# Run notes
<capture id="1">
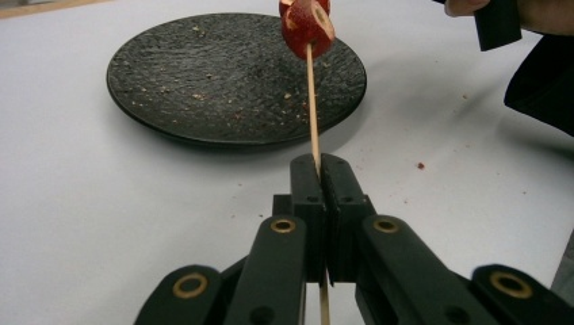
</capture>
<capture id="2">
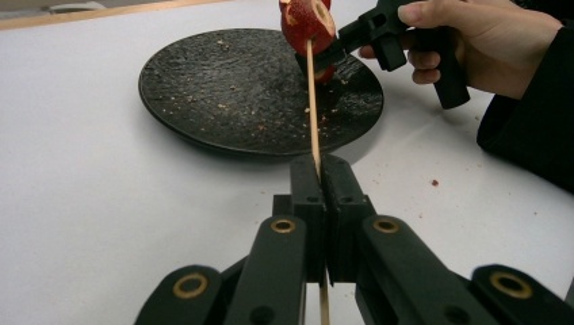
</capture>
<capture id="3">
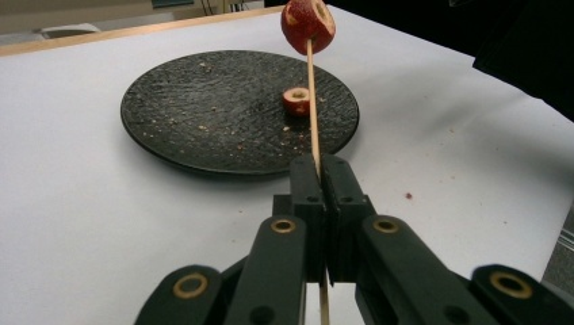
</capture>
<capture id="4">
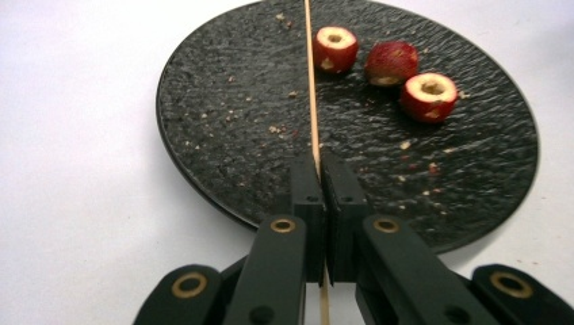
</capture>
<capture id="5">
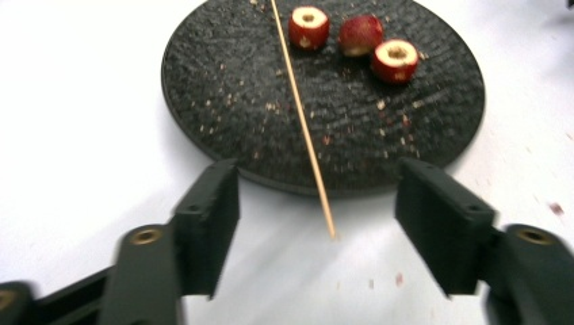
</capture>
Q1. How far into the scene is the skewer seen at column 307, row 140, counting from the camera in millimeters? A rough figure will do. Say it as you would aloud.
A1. one hundred sixty-nine millimetres

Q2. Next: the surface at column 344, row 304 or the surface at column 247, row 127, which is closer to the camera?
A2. the surface at column 344, row 304

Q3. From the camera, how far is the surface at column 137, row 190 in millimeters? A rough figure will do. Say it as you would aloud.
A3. one hundred sixty-three millimetres

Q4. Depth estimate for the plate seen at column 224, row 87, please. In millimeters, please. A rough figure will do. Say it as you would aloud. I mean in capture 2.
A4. two hundred sixty-two millimetres

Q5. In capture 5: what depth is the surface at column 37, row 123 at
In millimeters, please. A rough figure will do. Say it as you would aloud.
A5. one hundred eighty-five millimetres

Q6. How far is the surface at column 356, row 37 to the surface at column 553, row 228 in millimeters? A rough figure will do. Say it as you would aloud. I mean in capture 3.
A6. three hundred eighty-four millimetres

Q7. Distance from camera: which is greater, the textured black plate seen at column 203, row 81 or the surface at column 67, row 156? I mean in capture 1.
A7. the textured black plate seen at column 203, row 81

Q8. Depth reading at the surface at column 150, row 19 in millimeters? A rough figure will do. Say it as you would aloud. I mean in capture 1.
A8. three hundred forty-three millimetres

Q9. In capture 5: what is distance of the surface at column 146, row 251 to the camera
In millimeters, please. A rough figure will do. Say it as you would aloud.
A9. sixty-two millimetres

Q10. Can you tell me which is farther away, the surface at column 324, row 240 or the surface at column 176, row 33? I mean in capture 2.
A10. the surface at column 176, row 33

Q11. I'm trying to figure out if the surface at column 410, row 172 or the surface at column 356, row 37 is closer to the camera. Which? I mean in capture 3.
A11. the surface at column 410, row 172

